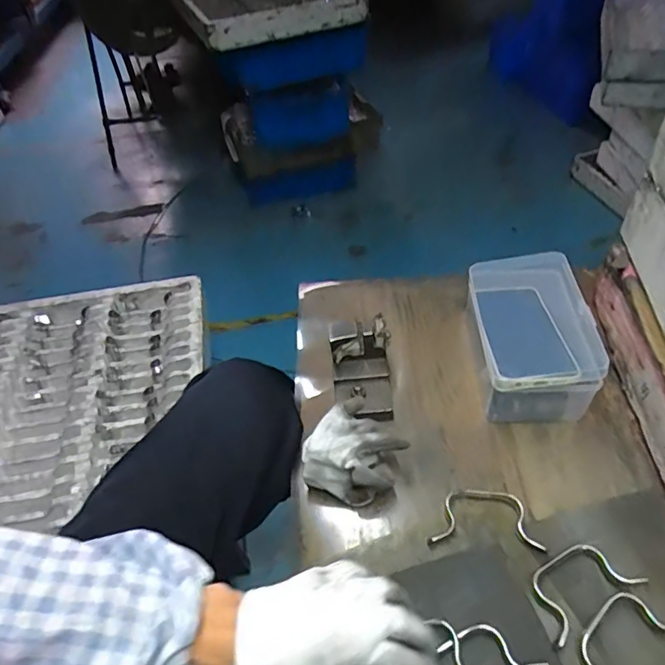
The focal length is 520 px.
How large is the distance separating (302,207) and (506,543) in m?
1.988

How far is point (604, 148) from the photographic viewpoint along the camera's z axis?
2194 mm

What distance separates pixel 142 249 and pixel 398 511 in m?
1.934

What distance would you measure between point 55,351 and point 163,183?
63.51 inches

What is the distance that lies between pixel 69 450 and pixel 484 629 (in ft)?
2.297

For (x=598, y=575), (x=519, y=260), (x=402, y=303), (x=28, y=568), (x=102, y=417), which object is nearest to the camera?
(x=28, y=568)

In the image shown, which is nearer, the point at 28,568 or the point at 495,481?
the point at 28,568

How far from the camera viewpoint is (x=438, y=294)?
27.76 inches

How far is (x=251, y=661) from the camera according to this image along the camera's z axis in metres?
0.349

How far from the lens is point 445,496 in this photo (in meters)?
0.513

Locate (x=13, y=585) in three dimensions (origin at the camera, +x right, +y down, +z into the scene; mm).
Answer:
(-211, 167, 346)

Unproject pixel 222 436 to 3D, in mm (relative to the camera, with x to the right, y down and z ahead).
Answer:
(-108, 102, 515)

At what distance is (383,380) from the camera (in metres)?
0.582

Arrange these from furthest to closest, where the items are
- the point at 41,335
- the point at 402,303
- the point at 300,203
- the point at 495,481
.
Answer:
the point at 300,203
the point at 41,335
the point at 402,303
the point at 495,481

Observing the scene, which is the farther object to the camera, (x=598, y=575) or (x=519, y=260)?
(x=519, y=260)

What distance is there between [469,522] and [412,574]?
0.246ft

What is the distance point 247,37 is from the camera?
5.615ft

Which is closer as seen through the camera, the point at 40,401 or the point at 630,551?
the point at 630,551

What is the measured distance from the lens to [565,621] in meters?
0.419

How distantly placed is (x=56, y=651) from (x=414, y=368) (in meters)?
0.432

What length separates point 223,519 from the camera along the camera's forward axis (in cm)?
48.7

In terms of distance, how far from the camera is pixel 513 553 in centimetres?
47.4

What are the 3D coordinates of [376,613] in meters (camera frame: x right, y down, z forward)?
(0.030, 0.194, 0.362)
